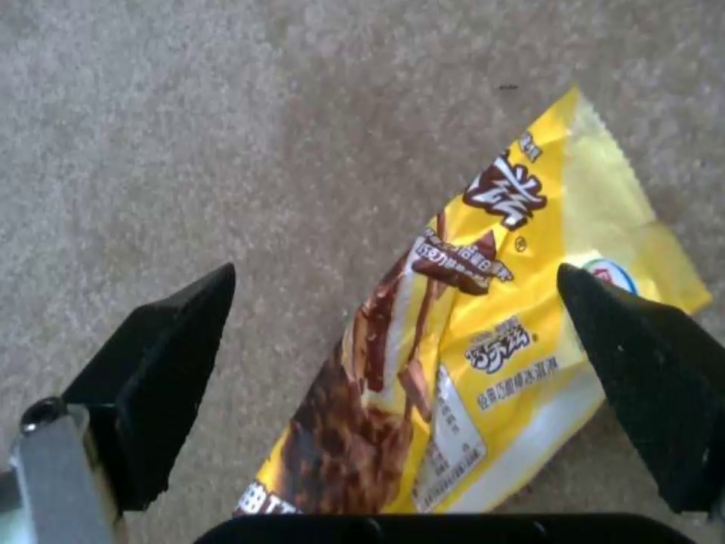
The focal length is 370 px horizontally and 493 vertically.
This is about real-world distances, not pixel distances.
line length the spot at [632, 304] to the spot at [701, 437]: 0.027 m.
camera range to the spot at [632, 304]: 0.090 m.
the spot at [310, 99] camera range: 0.187 m.
